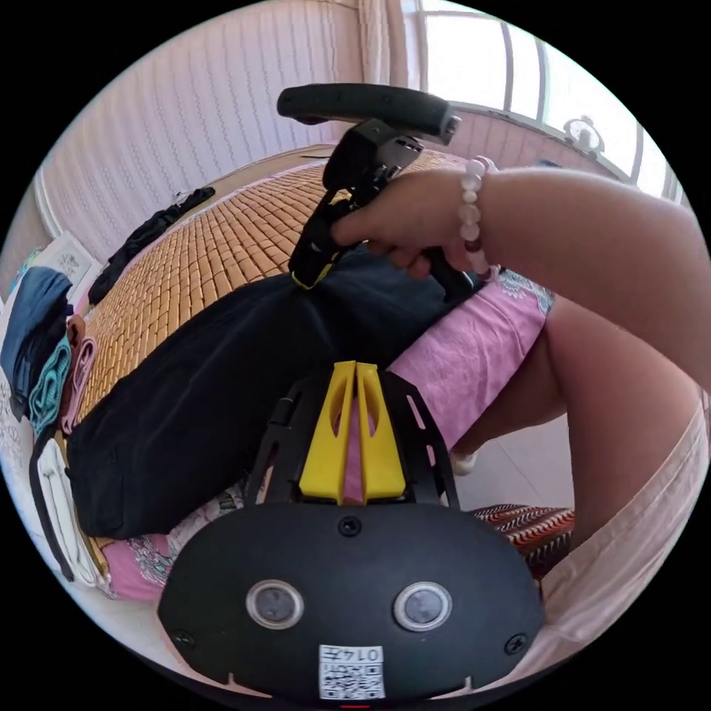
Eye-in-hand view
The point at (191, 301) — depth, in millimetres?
Around 326 millimetres.
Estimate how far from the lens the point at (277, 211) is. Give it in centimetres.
It's about 49.1 centimetres away.
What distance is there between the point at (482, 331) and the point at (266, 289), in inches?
I get 11.9 inches.
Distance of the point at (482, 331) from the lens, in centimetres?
25.1 centimetres, roughly.
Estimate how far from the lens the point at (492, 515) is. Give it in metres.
It's roughly 0.495 metres from the lens.
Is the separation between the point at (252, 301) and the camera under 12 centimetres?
No.
